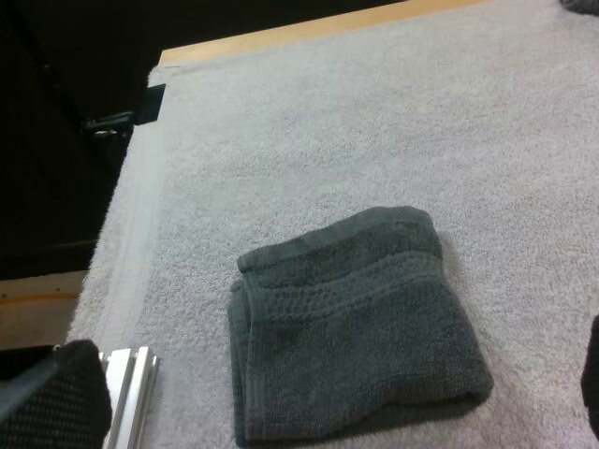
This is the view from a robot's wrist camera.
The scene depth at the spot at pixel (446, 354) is 12.1 inches.
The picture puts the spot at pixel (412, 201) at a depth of 16.9 inches.
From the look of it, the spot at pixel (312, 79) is 22.8 inches from the camera.
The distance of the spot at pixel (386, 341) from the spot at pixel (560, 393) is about 3.7 inches.
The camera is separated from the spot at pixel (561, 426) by 11.6 inches.
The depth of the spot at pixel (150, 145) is 22.0 inches.
